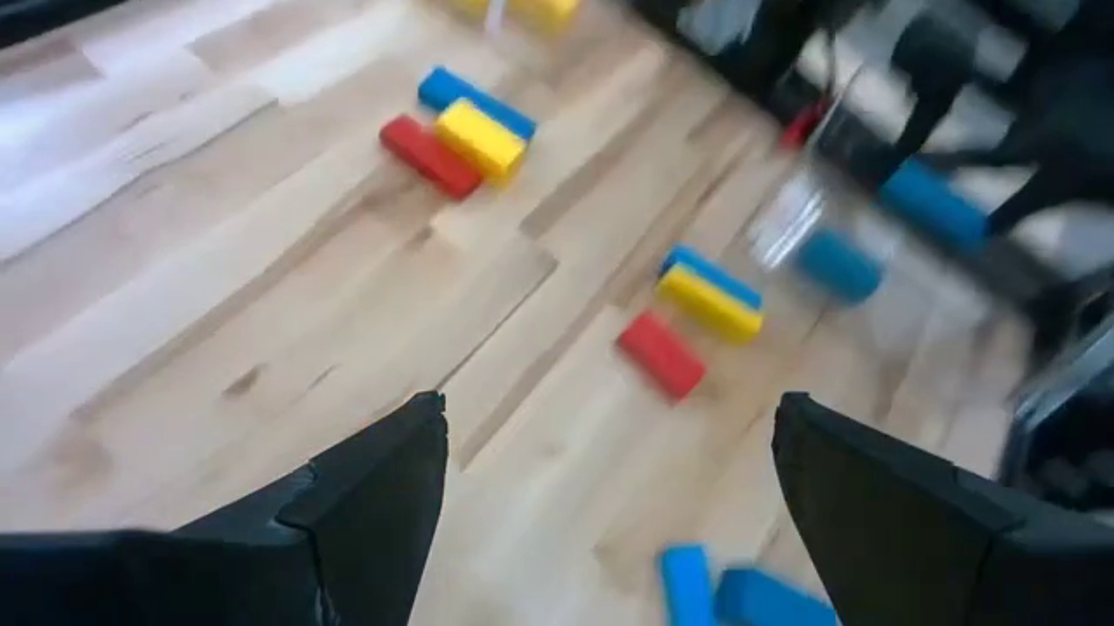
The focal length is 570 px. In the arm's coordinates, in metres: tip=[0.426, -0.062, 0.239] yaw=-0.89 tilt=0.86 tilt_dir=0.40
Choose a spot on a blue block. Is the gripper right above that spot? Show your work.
Blue block: pixel (683, 254)
Going straight down, the gripper lands at: (446, 538)
Error right in the image ≈ 0.149 m
Error up in the image ≈ 0.196 m
Image right, in the arm's axes = (cos(yaw), sin(yaw)) = (cos(-0.89), sin(-0.89)) = (0.629, -0.777)
Image up, in the arm's axes = (-sin(yaw), cos(yaw)) = (0.777, 0.629)
Move = error right · image right + error up · image up = 0.149 · (0.629, -0.777) + 0.196 · (0.777, 0.629) = (0.246, 0.008) m
Target = tip + move = (0.426, -0.062) + (0.246, 0.008) = (0.672, -0.054) m
Length of the move = √(0.246² + 0.008²) = 0.246 m
Lined up (within 0.02 m)? 0.246 ≥ 0.02, so no
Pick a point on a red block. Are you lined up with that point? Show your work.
Red block: pixel (408, 139)
Going straight down, the gripper lands at: (446, 538)
Error right in the image ≈ -0.055 m
Error up in the image ≈ 0.263 m
Image right, in the arm's axes = (cos(yaw), sin(yaw)) = (cos(-0.89), sin(-0.89)) = (0.629, -0.777)
Image up, in the arm's axes = (-sin(yaw), cos(yaw)) = (0.777, 0.629)
Move = error right · image right + error up · image up = -0.055 · (0.629, -0.777) + 0.263 · (0.777, 0.629) = (0.170, 0.208) m
Target = tip + move = (0.426, -0.062) + (0.170, 0.208) = (0.596, 0.146) m
Length of the move = √(0.170² + 0.208²) = 0.269 m
Lined up (within 0.02 m)? 0.269 ≥ 0.02, so no
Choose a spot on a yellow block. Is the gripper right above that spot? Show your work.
Yellow block: pixel (702, 301)
Going straight down, the gripper lands at: (446, 538)
Error right in the image ≈ 0.163 m
Error up in the image ≈ 0.161 m
Image right, in the arm's axes = (cos(yaw), sin(yaw)) = (cos(-0.89), sin(-0.89)) = (0.629, -0.777)
Image up, in the arm's axes = (-sin(yaw), cos(yaw)) = (0.777, 0.629)
Move = error right · image right + error up · image up = 0.163 · (0.629, -0.777) + 0.161 · (0.777, 0.629) = (0.228, -0.025) m
Target = tip + move = (0.426, -0.062) + (0.228, -0.025) = (0.654, -0.087) m
Length of the move = √(0.228² + (-0.025)²) = 0.229 m
Lined up (within 0.02 m)? 0.229 ≥ 0.02, so no
